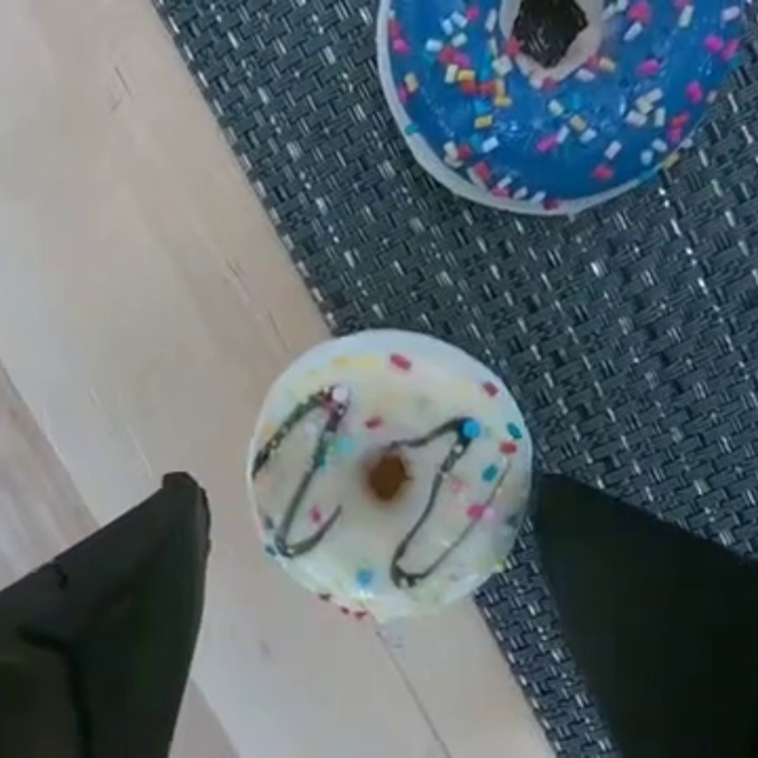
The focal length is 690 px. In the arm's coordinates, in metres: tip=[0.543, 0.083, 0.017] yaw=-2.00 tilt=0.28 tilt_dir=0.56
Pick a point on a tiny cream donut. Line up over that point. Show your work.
Tiny cream donut: at (388, 474)
Where the gripper would land: (380, 493)
Gap right in the image ≈ 0.001 m
Gap up in the image ≈ 0.004 m
Image right, in the arm's axes = (cos(yaw), sin(yaw)) = (cos(-2.00), sin(-2.00)) = (-0.416, -0.909)
Image up, in the arm's axes = (-sin(yaw), cos(yaw)) = (0.909, -0.416)
Move = gap right × image right + gap up × image up = 0.001 × (-0.416, -0.909) + 0.004 × (0.909, -0.416) = (0.003, -0.003) m
Goal = tip + move = (0.543, 0.083) + (0.003, -0.003) = (0.546, 0.080) m
Length of the move = √(0.003² + (-0.003)²) = 0.004 m
Lined up to begin with (within 0.02 m)? 0.004 < 0.02, so yes
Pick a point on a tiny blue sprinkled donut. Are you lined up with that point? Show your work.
Tiny blue sprinkled donut: at (561, 85)
Where the gripper would land: (380, 493)
Gap right in the image ≈ 0.024 m
Gap up in the image ≈ 0.061 m
Image right, in the arm's axes = (cos(yaw), sin(yaw)) = (cos(-2.00), sin(-2.00)) = (-0.416, -0.909)
Image up, in the arm's axes = (-sin(yaw), cos(yaw)) = (0.909, -0.416)
Move = gap right × image right + gap up × image up = 0.024 × (-0.416, -0.909) + 0.061 × (0.909, -0.416) = (0.045, -0.047) m
Goal = tip + move = (0.543, 0.083) + (0.045, -0.047) = (0.588, 0.036) m
Length of the move = √(0.045² + (-0.047)²) = 0.065 m
Lined up (within 0.02 m)? 0.065 ≥ 0.02, so no
